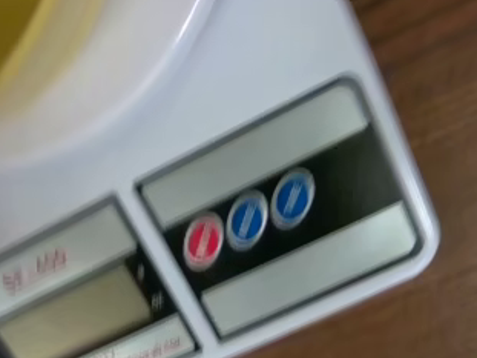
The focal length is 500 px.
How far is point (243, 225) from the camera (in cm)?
14.6
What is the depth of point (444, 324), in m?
0.164
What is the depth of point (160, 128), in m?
0.139
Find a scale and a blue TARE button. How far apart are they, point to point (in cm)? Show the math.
Scale: pixel (164, 217), depth ≈ 14.7 cm
Blue TARE button: pixel (295, 189), depth ≈ 14.2 cm
Gap in the image plane ≈ 3.8 cm
Depth gap = 14.7 − 14.2 = 0.5 cm
Distance = √(gap in the image plane² + depth gap²) = √(3.8² + 0.5²) = 3.8 cm
